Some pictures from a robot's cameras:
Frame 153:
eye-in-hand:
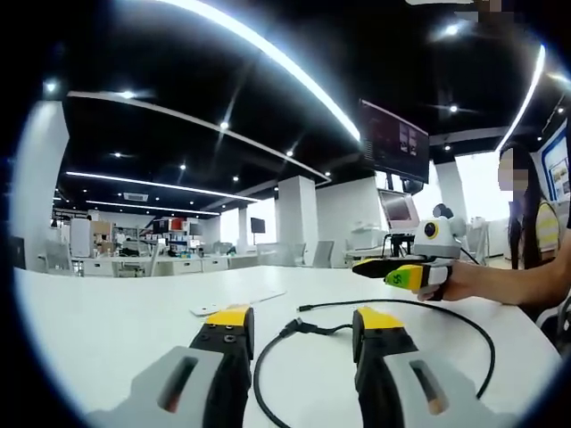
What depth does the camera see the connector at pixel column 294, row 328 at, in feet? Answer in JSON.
{"value_ft": 0.9}
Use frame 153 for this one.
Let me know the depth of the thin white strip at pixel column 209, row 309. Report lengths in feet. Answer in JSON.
{"value_ft": 1.1}
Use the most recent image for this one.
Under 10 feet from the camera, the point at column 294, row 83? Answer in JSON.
{"value": true}
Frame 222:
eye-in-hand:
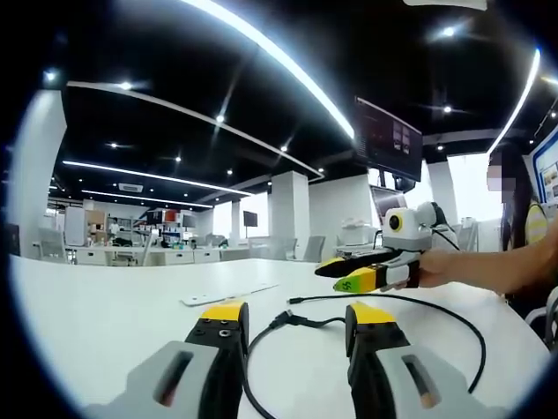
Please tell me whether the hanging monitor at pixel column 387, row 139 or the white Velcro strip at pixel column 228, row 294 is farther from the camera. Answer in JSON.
{"value": "hanging monitor"}
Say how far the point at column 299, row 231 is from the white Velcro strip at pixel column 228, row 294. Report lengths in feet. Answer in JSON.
{"value_ft": 12.8}
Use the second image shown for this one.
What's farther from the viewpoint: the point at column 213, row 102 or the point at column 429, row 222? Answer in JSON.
{"value": "point at column 213, row 102"}
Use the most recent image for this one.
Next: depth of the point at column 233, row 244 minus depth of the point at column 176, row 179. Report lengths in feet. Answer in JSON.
{"value_ft": -5.1}
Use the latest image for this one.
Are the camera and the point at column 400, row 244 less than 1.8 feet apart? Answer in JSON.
{"value": true}
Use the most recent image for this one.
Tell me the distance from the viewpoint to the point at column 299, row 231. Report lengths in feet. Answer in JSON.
{"value_ft": 14.0}
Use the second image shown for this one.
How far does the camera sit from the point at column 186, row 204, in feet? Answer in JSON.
{"value_ft": 19.9}
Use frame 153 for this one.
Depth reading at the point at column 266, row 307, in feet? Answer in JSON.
{"value_ft": 1.3}
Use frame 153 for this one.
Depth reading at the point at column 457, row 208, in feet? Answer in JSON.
{"value_ft": 10.9}
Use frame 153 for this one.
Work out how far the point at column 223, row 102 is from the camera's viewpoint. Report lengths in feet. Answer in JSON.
{"value_ft": 7.1}
